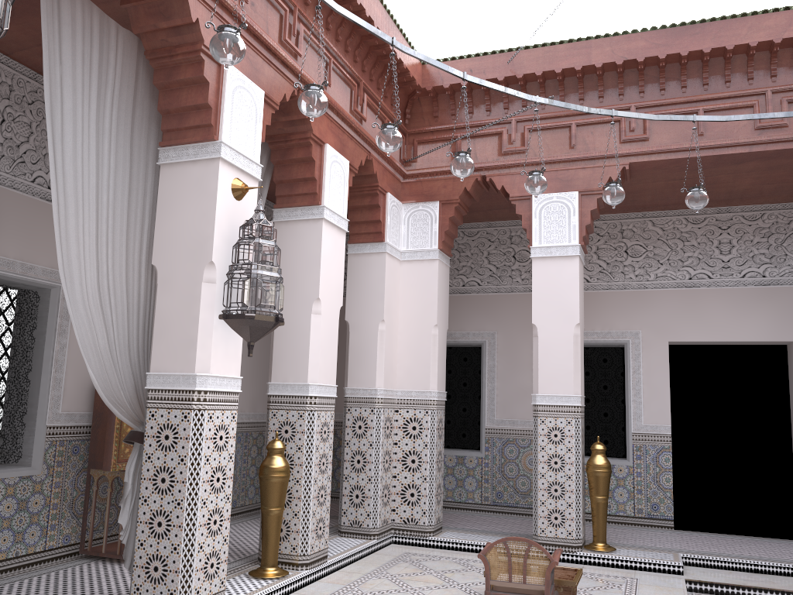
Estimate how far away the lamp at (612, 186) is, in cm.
248.8
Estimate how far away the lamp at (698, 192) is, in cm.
250.9
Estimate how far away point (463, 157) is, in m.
2.20
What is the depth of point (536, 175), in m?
2.35
